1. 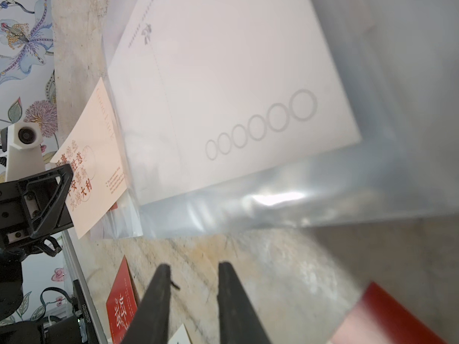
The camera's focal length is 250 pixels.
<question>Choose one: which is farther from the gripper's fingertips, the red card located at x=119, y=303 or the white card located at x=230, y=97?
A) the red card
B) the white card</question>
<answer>A) the red card</answer>
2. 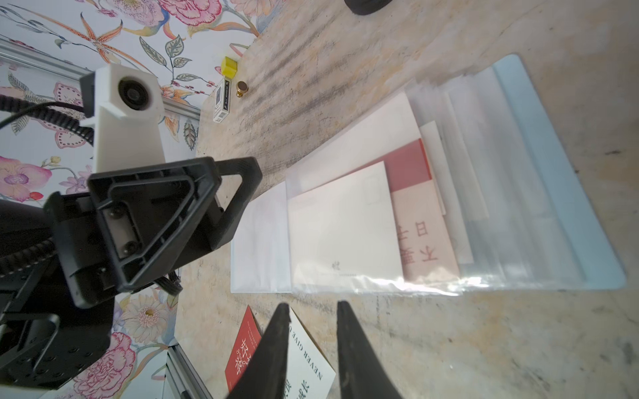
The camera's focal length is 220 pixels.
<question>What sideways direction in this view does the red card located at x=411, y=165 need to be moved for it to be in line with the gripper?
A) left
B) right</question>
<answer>A) left</answer>
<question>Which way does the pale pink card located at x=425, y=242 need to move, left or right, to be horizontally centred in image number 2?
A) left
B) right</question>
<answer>A) left</answer>
